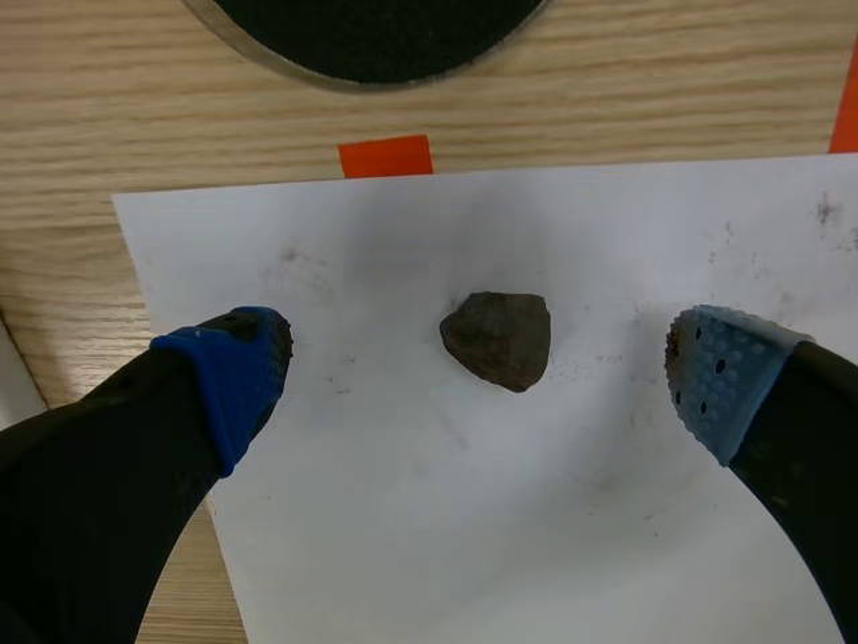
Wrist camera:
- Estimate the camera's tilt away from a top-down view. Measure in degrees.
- About 26°
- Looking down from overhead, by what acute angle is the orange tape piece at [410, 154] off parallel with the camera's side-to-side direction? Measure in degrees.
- About 8°
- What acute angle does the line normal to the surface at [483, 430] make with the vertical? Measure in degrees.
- About 0°
